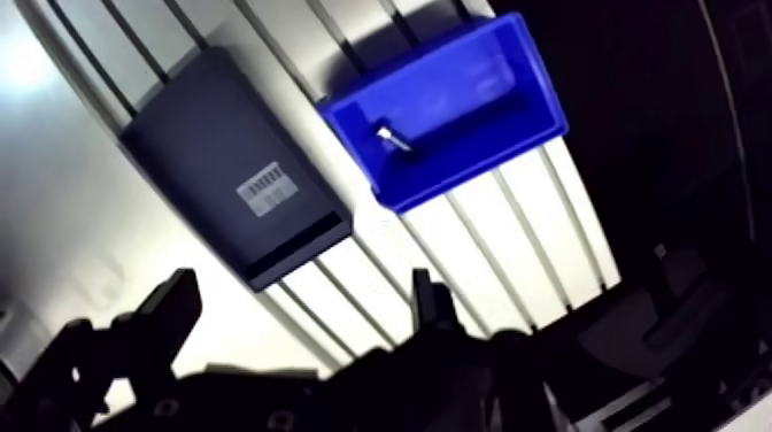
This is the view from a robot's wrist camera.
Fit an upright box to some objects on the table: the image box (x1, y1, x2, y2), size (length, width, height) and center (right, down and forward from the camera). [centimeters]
- blue plastic bin: [318, 14, 568, 214], [16.7, 10.6, 7.4], [4.4, -8.8, 34.7] cm

